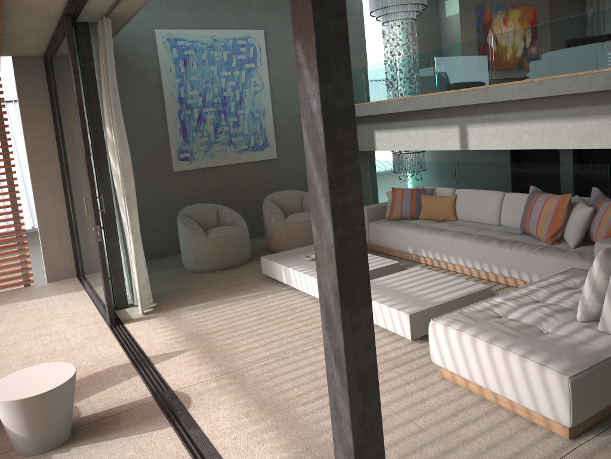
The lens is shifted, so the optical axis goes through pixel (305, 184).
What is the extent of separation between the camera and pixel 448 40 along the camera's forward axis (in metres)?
10.2

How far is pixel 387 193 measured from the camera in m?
7.15

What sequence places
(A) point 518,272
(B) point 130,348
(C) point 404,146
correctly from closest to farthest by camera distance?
(B) point 130,348 < (A) point 518,272 < (C) point 404,146

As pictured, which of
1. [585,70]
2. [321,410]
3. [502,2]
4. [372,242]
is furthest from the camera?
[502,2]

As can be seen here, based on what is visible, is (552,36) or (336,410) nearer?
(336,410)

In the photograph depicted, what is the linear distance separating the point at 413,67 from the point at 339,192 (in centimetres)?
613

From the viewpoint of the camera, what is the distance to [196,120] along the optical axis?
25.9ft

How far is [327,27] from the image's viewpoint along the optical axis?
1.54m

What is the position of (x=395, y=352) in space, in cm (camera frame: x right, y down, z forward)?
(67, 124, 390)

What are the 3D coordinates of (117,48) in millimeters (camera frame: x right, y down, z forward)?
(-2614, -1891, 7321)

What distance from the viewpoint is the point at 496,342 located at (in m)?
3.02

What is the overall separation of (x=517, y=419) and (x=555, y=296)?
1.04 meters

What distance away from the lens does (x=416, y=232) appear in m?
6.07

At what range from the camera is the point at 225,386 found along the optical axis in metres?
3.64

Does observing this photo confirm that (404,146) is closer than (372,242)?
No

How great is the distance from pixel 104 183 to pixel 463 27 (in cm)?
738

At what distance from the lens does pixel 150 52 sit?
24.8ft

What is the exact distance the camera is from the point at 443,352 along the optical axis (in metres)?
3.34

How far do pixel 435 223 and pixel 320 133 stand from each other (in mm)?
5033

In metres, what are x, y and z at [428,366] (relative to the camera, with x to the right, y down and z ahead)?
(0.85, 1.25, 3.64)

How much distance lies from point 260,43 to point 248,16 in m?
0.44

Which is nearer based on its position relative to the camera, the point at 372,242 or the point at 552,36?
the point at 552,36

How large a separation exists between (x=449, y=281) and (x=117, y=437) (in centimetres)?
287
